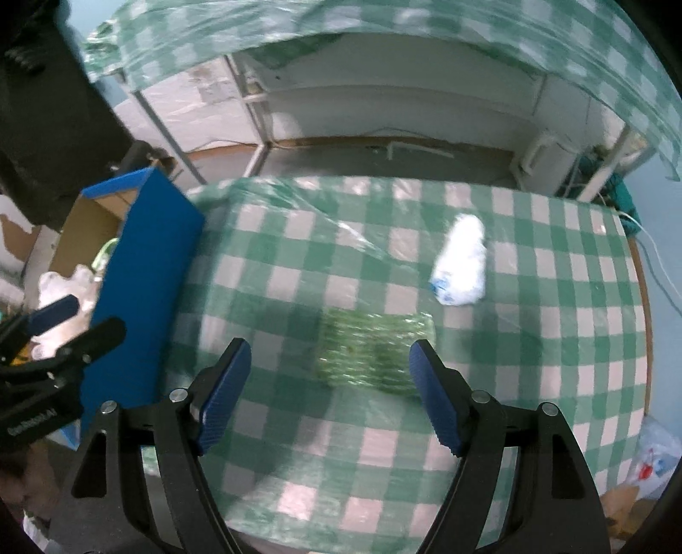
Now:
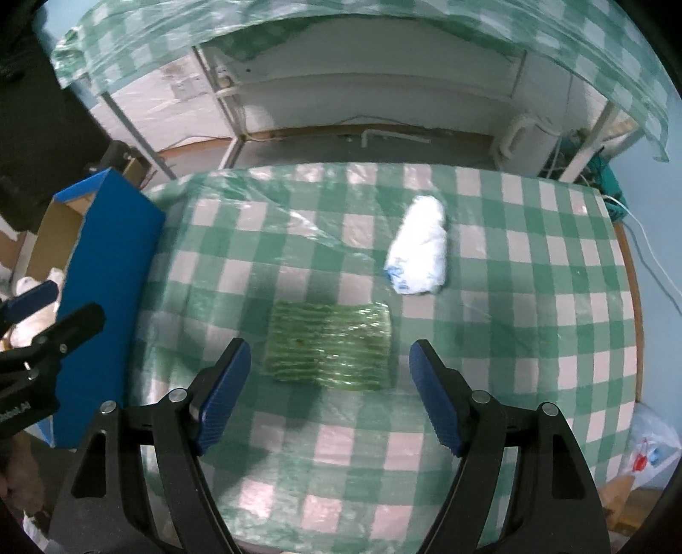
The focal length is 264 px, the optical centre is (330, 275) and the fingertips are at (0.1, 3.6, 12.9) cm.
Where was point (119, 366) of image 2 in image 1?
[152, 370]
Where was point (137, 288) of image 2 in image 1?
[174, 290]
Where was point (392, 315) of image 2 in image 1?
[436, 325]
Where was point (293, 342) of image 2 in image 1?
[344, 349]
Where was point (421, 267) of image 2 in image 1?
[466, 281]
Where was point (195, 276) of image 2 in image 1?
[241, 281]
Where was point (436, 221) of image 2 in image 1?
[478, 239]
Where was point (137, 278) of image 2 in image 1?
[175, 279]
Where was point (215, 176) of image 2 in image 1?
[260, 183]
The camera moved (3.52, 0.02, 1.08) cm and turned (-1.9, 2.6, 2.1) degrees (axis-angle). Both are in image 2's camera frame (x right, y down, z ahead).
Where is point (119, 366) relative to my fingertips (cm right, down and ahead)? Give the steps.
In image 1: (152, 370)
Lens distortion: too large to triangulate
Estimated depth ~ 21.5 cm
Right of the camera ~ -24.0 cm
Down from the camera ~ 10.3 cm
From the fingertips = (right, down, depth) - fingertips = (-24.0, 10.3, 21.5) - (0.1, 3.6, 12.9) = (-24.1, 6.7, 8.6) cm
Between the fingers? no
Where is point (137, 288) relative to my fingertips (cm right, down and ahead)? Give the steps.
In image 1: (174, 290)
Lens distortion: too large to triangulate
Estimated depth ~ 25.0 cm
Right of the camera ~ -22.7 cm
Down from the camera ~ 1.5 cm
From the fingertips = (right, down, depth) - fingertips = (-22.7, 1.5, 25.0) - (0.1, 3.6, 12.9) = (-22.8, -2.1, 12.1) cm
Between the fingers? no
